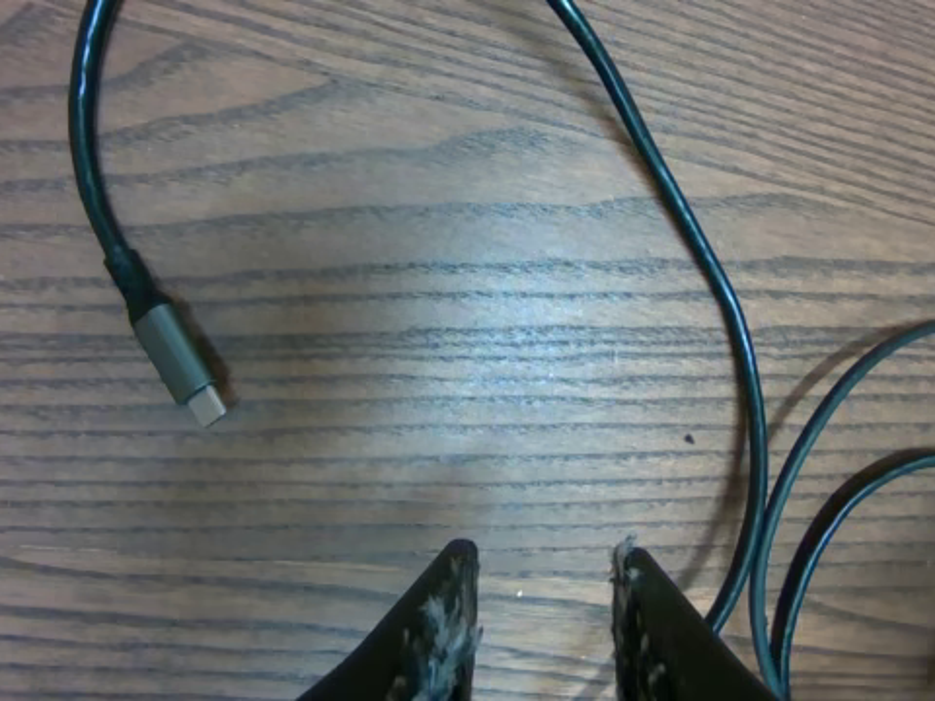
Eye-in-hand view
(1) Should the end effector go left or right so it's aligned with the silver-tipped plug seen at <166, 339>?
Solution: Looks like left.
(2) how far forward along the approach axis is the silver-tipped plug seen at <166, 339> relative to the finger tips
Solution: Roughly 2.2 inches.
